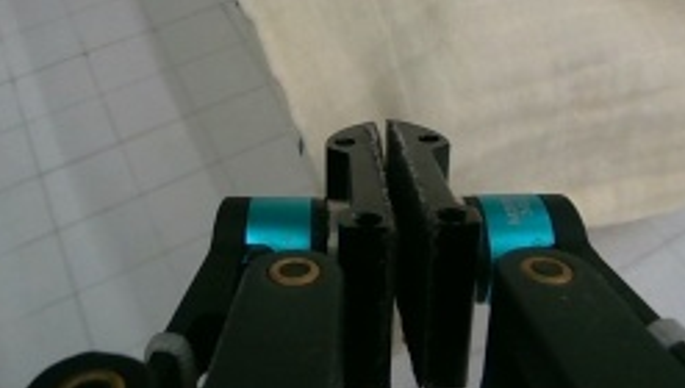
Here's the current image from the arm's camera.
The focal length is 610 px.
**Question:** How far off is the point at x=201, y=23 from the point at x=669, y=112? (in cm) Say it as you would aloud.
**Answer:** Fifteen centimetres

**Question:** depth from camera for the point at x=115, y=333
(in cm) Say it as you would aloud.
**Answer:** Fifteen centimetres

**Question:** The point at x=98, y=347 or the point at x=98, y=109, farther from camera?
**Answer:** The point at x=98, y=109

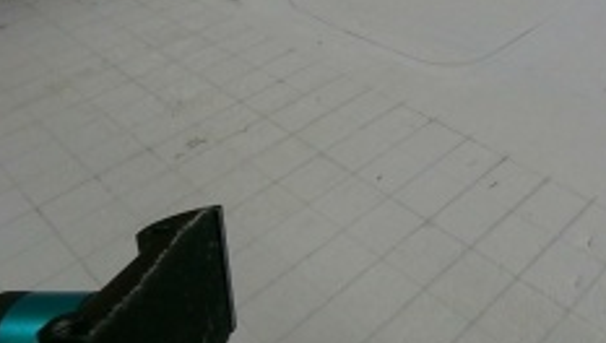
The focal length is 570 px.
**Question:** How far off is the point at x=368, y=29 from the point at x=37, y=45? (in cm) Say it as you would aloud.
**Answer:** Eighteen centimetres

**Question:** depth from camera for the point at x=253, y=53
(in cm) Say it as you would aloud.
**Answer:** Thirty-one centimetres

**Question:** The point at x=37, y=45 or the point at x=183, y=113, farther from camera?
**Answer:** The point at x=37, y=45

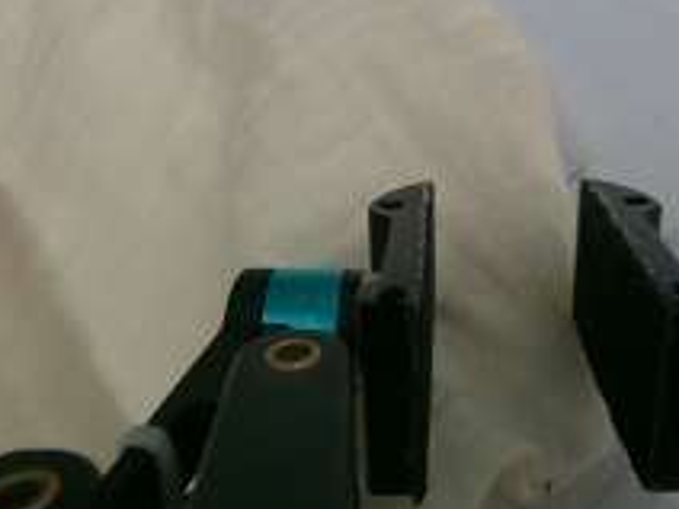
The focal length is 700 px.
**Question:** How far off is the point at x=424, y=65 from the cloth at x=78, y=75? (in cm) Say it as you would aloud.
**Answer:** Eight centimetres

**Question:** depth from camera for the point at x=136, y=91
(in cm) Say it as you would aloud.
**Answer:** Fifteen centimetres

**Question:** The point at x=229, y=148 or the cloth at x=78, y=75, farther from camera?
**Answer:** The cloth at x=78, y=75

